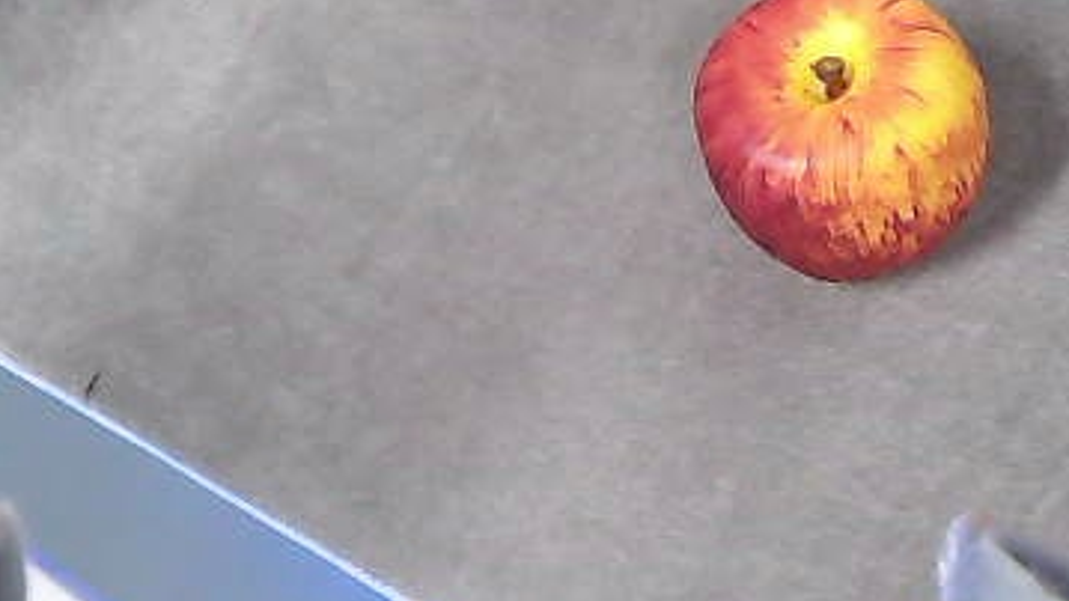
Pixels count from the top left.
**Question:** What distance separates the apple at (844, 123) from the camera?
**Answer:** 31.2 centimetres

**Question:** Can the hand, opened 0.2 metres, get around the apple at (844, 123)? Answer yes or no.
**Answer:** yes

